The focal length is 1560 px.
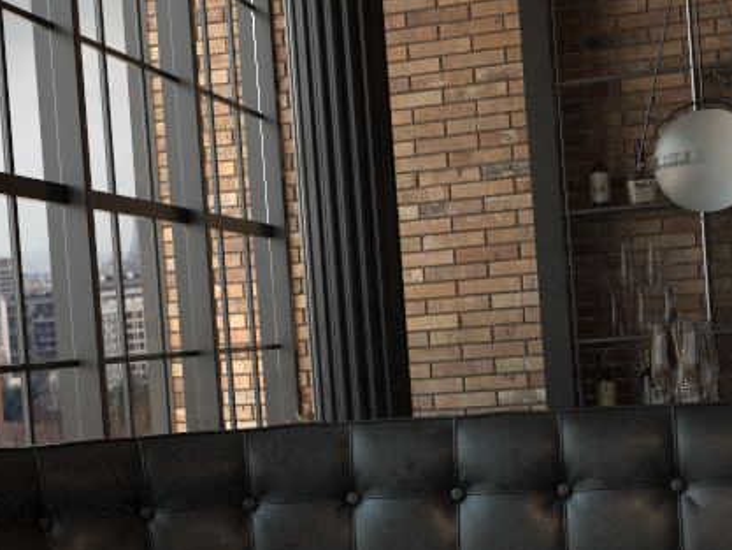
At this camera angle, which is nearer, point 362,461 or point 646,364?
point 362,461

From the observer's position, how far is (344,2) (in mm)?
3149

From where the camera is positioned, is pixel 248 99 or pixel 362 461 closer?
pixel 362 461

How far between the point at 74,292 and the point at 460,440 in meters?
2.49

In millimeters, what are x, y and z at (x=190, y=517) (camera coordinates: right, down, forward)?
(-299, 416, 2646)

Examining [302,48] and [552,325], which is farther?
[552,325]

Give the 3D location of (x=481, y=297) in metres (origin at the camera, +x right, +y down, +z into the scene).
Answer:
(0.51, 0.11, 7.12)

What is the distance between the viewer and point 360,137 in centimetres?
314

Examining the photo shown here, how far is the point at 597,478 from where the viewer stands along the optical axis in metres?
2.59

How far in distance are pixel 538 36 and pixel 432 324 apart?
1.34 metres

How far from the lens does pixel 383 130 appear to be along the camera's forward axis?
10.4 ft

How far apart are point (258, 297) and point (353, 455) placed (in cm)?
439

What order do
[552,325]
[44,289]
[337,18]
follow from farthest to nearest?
[552,325] → [44,289] → [337,18]

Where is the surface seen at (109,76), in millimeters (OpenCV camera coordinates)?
(-891, -693, 5415)

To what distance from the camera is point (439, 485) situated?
2.65 meters

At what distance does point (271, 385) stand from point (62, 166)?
2432 mm

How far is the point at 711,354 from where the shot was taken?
17.6 feet

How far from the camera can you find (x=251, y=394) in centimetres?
680

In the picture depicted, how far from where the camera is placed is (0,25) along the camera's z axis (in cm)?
453

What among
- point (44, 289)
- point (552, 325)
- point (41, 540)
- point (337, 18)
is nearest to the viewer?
point (41, 540)

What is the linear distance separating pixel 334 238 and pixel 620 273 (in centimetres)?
418

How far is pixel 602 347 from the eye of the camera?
740 centimetres

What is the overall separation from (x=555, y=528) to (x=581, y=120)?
5.04 m
